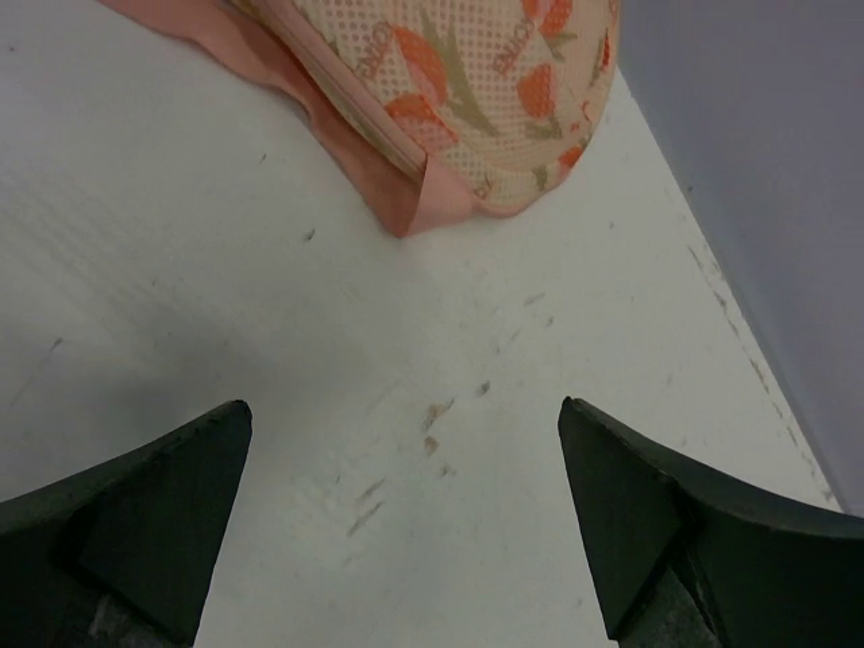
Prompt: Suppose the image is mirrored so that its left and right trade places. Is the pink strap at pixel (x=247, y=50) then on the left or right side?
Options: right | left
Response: right

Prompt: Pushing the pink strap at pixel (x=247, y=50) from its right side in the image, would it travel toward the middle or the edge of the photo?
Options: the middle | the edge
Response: the edge

